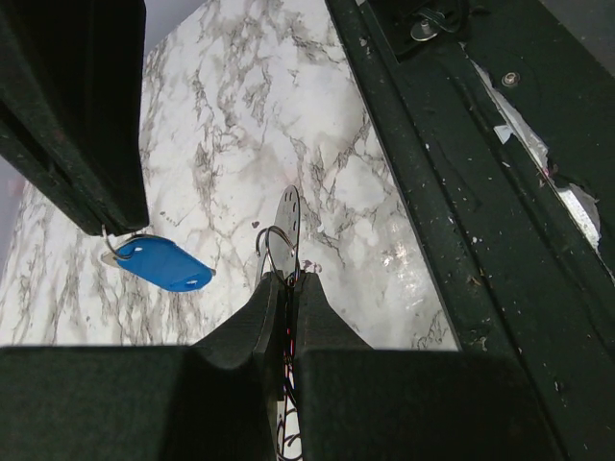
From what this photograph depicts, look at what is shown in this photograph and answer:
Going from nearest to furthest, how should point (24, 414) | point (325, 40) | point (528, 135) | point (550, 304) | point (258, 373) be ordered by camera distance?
point (24, 414) → point (258, 373) → point (550, 304) → point (528, 135) → point (325, 40)

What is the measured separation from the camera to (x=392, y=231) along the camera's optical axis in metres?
0.290

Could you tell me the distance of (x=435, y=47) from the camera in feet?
1.065

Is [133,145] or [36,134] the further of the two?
[133,145]

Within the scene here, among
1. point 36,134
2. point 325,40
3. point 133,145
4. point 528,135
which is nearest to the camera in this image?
point 36,134

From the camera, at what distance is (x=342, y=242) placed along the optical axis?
310 millimetres

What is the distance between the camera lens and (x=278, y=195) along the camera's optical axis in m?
0.368

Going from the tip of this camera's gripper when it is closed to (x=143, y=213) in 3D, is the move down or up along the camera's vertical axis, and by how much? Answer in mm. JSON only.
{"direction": "up", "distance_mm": 26}

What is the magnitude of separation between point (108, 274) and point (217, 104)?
0.261 metres

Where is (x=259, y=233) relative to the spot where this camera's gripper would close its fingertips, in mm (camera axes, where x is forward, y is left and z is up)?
(204, 41, 20)

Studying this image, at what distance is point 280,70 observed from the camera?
43.6 centimetres

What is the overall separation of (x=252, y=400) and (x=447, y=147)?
277mm

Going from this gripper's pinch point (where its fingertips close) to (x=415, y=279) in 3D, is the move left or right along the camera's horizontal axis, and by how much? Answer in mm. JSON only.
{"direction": "right", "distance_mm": 81}

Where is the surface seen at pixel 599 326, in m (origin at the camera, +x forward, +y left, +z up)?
(0.205, -0.159, -0.050)

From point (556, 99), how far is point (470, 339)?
0.570 ft

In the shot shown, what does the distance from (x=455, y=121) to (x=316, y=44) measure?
0.667 feet

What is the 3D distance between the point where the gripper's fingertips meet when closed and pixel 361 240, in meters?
0.160

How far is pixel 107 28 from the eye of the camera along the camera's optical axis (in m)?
0.115

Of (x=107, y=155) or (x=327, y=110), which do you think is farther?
(x=327, y=110)

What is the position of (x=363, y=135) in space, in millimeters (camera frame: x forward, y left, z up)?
(337, -47, 89)

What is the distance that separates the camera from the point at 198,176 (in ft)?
1.477

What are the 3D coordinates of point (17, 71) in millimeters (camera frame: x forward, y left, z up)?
(86, 68, 38)

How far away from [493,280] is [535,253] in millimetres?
30

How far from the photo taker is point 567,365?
208 mm

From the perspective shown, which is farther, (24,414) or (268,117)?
(268,117)

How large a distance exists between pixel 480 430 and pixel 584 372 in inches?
8.94

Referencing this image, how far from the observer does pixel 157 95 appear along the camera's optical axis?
58.3 centimetres
